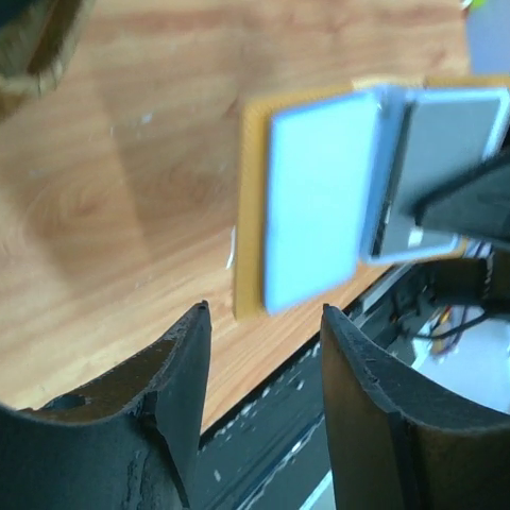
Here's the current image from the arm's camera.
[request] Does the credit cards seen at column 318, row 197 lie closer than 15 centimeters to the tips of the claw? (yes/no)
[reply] yes
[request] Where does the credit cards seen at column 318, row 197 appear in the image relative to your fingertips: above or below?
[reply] above
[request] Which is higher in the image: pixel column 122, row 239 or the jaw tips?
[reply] pixel column 122, row 239
